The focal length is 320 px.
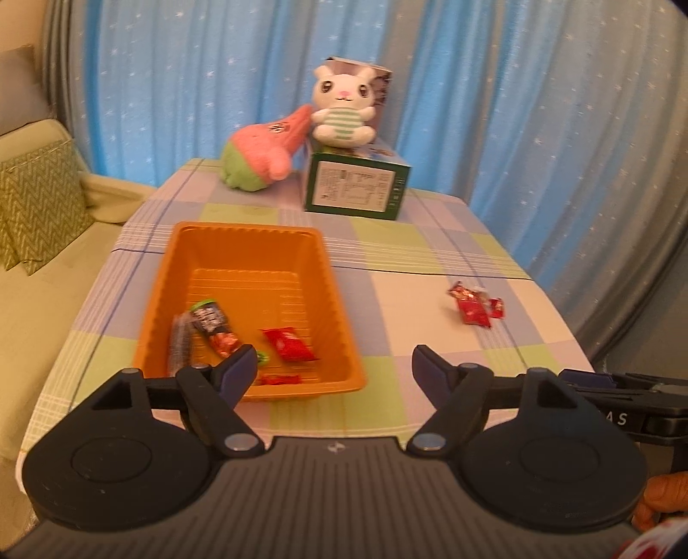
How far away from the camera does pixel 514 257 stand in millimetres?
1030

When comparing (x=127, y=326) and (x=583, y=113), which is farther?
(x=583, y=113)

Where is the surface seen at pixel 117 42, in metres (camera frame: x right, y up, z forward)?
(-0.818, 0.859, 0.750)

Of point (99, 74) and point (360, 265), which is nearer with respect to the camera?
point (360, 265)

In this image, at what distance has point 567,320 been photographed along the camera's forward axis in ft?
3.57

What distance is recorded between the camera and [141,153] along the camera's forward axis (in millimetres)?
1049

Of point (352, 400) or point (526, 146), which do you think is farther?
point (526, 146)

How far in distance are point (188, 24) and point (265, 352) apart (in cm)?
104.5

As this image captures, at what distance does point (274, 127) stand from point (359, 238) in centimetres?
32.4

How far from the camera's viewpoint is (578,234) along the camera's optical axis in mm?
943

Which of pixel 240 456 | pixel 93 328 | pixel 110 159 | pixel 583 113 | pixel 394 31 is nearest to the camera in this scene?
pixel 240 456

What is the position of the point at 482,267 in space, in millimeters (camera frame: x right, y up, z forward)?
(296, 10, 604)

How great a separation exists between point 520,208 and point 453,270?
552 millimetres

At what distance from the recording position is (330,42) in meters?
0.74

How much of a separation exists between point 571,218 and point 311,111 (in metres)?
0.95

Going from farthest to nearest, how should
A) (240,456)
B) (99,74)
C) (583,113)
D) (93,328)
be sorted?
(99,74) → (583,113) → (93,328) → (240,456)

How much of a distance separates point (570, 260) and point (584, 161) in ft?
1.31

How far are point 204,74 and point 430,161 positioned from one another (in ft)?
2.55

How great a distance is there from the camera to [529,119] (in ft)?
2.56

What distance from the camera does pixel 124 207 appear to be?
1.00 metres

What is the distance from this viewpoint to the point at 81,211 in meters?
0.92

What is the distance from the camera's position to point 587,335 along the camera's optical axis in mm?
1147

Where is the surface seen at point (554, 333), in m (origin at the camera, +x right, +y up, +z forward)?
(0.399, -0.112, 0.481)
